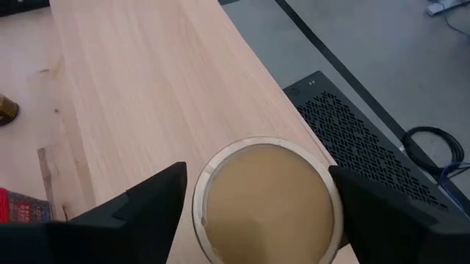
fingertips to the tan jar at pixel 268,202 = 2.0 centimeters
